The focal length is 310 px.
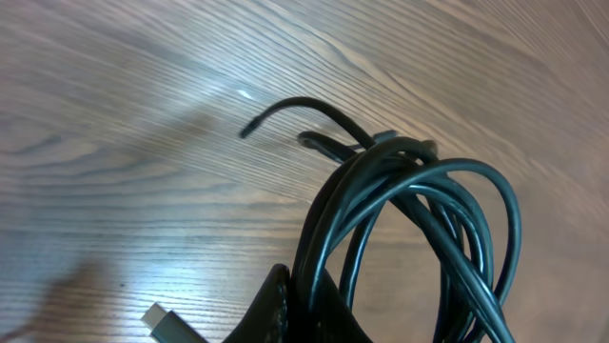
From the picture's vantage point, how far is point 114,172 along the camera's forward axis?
251 millimetres

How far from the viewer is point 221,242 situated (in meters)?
0.301

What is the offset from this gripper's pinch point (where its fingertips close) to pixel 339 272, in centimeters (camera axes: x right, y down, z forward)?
(4.0, 8.3, 26.4)

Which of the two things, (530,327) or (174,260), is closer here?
(174,260)

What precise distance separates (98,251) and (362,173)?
26.6 centimetres

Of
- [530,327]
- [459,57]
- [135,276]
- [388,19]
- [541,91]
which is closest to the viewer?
[135,276]

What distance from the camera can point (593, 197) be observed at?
56.9 cm

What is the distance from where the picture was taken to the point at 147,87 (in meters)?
0.247

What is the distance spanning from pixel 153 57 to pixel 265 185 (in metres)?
0.145

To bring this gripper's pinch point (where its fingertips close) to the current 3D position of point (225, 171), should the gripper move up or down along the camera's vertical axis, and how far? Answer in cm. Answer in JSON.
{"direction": "up", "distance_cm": 3.4}

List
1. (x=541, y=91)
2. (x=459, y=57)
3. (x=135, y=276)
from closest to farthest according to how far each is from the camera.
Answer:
1. (x=135, y=276)
2. (x=459, y=57)
3. (x=541, y=91)

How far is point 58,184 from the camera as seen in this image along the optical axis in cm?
23.8

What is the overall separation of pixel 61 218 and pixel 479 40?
47.1cm

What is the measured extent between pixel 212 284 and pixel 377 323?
9.31 inches

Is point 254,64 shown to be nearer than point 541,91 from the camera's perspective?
Yes

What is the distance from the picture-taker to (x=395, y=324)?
0.430 meters

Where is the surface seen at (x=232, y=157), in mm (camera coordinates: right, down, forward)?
(-67, -14, 287)

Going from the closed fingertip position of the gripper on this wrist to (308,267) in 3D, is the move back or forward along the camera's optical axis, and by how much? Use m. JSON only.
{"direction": "back", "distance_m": 0.020}

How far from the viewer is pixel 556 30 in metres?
0.426

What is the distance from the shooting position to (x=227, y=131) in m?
0.280

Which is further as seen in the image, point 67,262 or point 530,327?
point 530,327

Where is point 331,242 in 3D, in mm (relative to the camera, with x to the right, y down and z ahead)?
(6, 17, 75)

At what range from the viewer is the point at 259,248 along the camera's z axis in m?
0.319

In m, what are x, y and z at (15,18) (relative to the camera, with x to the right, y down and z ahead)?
(-0.196, -0.104, 0.208)

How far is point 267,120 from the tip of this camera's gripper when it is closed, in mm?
217

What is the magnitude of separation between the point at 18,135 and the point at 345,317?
0.274 m

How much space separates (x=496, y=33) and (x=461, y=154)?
0.156m
